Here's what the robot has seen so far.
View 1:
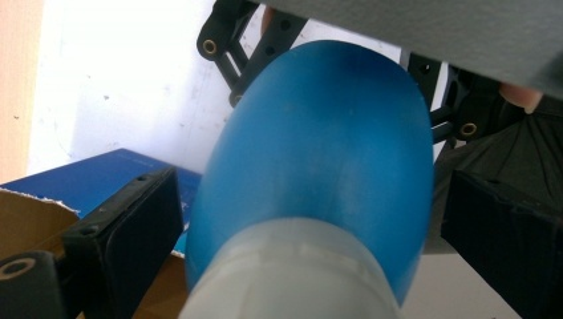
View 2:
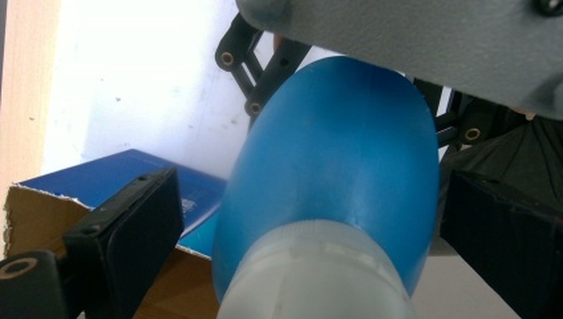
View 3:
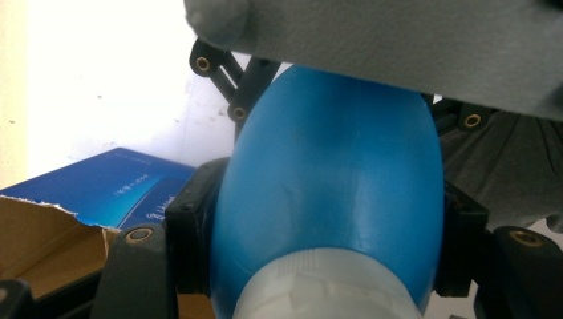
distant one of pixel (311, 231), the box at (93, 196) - the box at (93, 196)
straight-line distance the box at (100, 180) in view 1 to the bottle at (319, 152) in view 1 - 281 millimeters
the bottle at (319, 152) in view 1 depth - 72 millimeters
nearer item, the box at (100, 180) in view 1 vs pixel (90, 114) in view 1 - the box at (100, 180) in view 1
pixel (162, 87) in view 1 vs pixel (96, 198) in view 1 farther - pixel (162, 87) in view 1
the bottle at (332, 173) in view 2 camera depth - 75 millimeters
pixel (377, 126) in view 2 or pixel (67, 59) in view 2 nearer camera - pixel (377, 126) in view 2
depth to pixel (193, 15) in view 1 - 332 millimeters
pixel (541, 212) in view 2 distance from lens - 66 millimeters
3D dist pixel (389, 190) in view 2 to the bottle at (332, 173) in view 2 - 16 millimeters
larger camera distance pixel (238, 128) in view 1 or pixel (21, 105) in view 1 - pixel (21, 105) in view 1
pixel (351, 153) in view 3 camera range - 69 millimeters
